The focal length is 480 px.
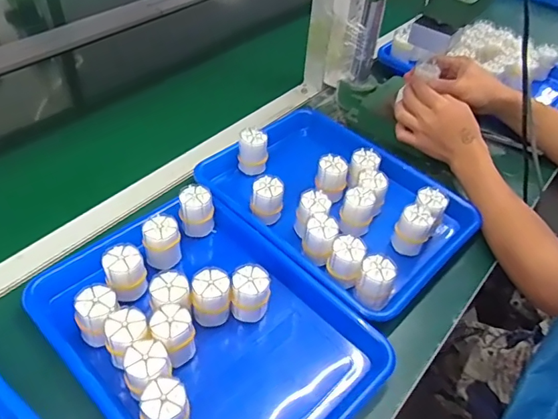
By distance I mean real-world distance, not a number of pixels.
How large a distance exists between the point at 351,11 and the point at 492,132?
0.999ft

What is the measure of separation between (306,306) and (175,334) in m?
0.159

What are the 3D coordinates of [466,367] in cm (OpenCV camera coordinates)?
(29.0, 24.4, 73.8)

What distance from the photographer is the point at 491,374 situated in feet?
2.363

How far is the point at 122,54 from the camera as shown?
1827 millimetres

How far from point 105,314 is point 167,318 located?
5.9 cm

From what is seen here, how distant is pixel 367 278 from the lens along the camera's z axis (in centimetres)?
51.1

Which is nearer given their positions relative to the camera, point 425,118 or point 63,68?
point 425,118

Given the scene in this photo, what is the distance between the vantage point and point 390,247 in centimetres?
61.4

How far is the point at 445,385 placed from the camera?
2.520 feet

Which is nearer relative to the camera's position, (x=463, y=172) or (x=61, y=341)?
(x=61, y=341)

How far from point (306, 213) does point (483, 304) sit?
55.9 cm

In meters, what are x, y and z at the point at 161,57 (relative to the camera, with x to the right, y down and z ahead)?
(-0.460, -0.597, 1.867)

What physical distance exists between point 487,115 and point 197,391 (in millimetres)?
602

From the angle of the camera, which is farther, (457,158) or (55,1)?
(55,1)

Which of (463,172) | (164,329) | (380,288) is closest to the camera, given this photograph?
(164,329)

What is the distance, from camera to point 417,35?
0.682 meters

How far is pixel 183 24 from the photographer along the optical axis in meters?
1.772

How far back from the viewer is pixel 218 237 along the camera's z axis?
2.046 ft

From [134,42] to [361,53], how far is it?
130.9 centimetres

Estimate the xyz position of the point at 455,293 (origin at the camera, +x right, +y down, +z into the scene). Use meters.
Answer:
(0.249, 0.119, 0.673)

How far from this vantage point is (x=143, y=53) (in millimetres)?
1855

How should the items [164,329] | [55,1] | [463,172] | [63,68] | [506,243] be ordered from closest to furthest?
[164,329] → [506,243] → [463,172] → [55,1] → [63,68]
